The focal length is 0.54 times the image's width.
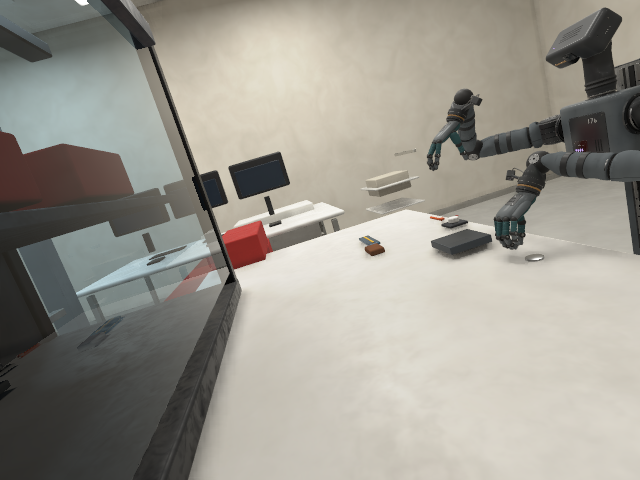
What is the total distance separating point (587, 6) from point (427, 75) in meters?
1.94

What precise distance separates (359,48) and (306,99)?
991 millimetres

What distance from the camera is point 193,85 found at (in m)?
4.59

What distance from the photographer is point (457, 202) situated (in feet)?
17.45

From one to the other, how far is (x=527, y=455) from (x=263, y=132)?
15.783 feet

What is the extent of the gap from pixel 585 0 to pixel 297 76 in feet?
11.88

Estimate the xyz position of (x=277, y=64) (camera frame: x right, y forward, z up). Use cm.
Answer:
(-56.2, 468.4, 232.0)

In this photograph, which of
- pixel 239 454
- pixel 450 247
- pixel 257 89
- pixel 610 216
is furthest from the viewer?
pixel 257 89

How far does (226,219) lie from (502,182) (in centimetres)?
412.6

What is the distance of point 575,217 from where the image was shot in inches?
136.65

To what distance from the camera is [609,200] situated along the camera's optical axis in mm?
3666

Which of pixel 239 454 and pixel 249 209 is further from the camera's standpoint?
pixel 249 209

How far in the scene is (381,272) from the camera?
1.17 m

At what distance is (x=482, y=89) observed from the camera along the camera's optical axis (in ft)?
16.73

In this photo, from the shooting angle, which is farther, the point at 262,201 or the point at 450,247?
the point at 262,201

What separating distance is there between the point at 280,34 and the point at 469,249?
4.54 metres

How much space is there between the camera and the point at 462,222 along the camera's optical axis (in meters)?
1.42

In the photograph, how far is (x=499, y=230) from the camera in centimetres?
96.0

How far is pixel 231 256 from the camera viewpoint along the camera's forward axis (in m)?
1.91

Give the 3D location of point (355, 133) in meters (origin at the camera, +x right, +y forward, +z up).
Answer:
(0.497, 4.960, 1.491)

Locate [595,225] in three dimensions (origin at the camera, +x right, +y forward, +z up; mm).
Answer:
(2428, 3123, 128)

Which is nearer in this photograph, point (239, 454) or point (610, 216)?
point (239, 454)

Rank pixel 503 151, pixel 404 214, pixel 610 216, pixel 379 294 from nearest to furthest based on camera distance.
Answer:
pixel 379 294
pixel 503 151
pixel 404 214
pixel 610 216
